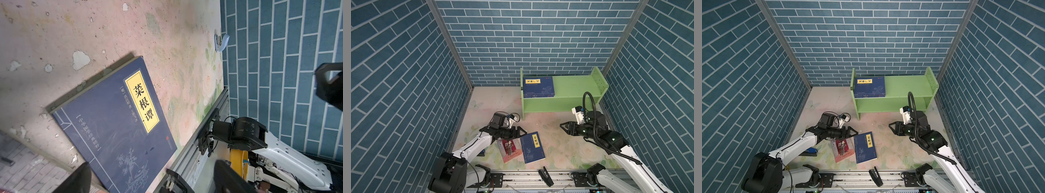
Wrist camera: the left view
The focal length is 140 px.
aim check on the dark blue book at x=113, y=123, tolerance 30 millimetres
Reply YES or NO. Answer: NO.
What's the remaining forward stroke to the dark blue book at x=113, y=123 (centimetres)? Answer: 8.3
